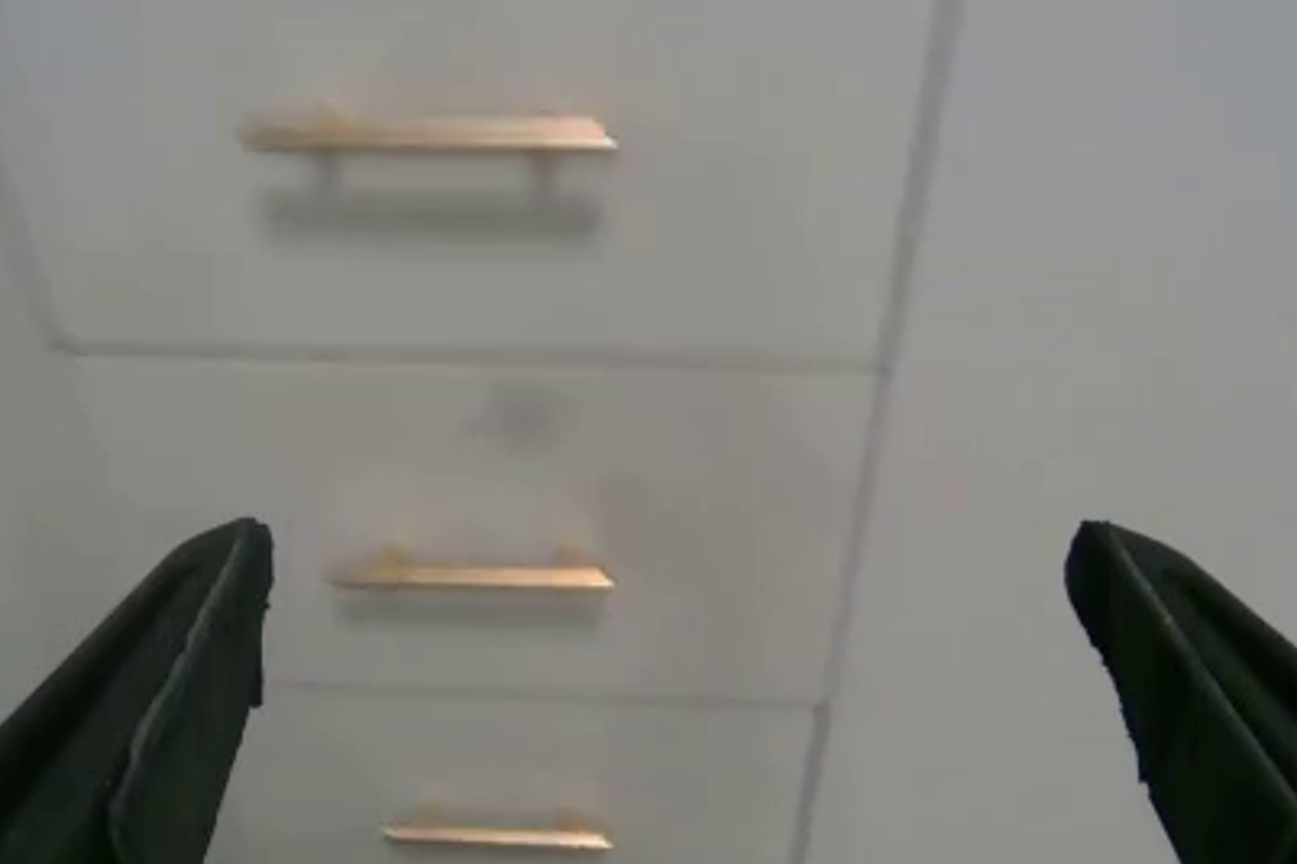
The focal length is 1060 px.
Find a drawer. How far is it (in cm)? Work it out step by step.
Location: (693, 241)
Edge pixels: (4, 179), (904, 179)
Size in the image = 904 - 4 = 900 px
Physical size ≈ 38.8 cm
Distance = focal length × physical size / size in the image = 1060 × 38.8 / 900 = 45.7 cm
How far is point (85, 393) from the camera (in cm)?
52.0
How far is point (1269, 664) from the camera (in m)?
0.100
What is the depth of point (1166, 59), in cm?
42.0
